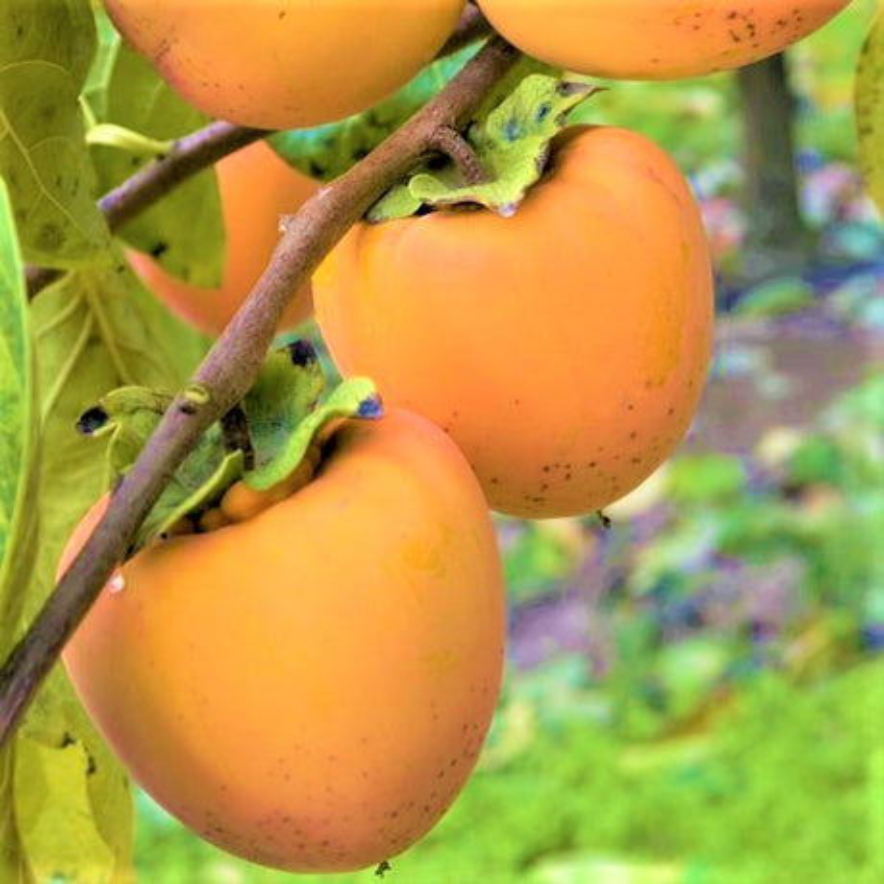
I'd like the real length of the green leaf @ 212,456, please. Answer in a sentence.
It's about 4.2 centimeters long.
Depth reading at the large green leaf @ 91,366? Answer in a sentence.
I'd say 55.0 centimeters.
Teleop here, how wide is the persimmon @ 308,658 so I can set the jaws? Tell me briefly.
Around 6.8 centimeters across.
Can you tell me which is farther away, the green leaf @ 212,456 or the tree branch @ 210,154? Answer in a sentence.
That would be the tree branch.
The sunlit leaf @ 185,204 — depth? Tell me briefly.
53.3 centimeters, roughly.
